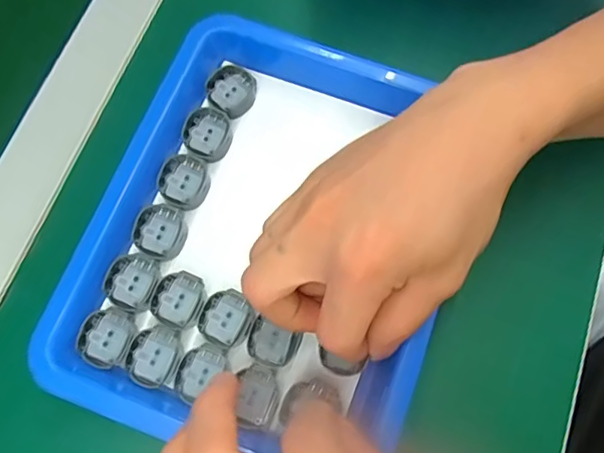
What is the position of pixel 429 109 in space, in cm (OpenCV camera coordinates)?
(5.2, -4.7, 21.7)

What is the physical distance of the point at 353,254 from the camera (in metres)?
0.20

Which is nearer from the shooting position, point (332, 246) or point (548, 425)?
point (332, 246)

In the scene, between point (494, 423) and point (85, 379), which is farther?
point (494, 423)

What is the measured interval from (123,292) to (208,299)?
44 millimetres

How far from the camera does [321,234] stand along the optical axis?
208mm

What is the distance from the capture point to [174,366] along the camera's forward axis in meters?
0.26

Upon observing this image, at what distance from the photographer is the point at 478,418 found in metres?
0.28

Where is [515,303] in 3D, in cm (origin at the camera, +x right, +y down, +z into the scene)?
(11.4, 4.1, 28.6)

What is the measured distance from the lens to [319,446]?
194 millimetres

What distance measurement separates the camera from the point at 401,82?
29.5 centimetres

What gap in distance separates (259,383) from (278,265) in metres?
0.07

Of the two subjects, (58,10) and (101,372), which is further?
(58,10)

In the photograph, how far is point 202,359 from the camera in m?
0.26

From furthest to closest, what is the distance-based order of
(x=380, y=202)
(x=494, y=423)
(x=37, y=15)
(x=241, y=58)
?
(x=37, y=15), (x=241, y=58), (x=494, y=423), (x=380, y=202)

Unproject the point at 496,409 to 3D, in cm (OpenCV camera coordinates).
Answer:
(10.1, 9.5, 27.8)

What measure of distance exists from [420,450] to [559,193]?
15.1 cm

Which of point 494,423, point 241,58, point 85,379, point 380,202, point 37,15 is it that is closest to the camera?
point 380,202

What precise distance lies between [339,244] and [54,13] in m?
1.31

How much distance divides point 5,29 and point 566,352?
4.350 feet

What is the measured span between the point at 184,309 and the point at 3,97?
1.20 metres

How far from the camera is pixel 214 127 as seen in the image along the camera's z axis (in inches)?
11.89

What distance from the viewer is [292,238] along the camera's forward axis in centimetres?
21.6
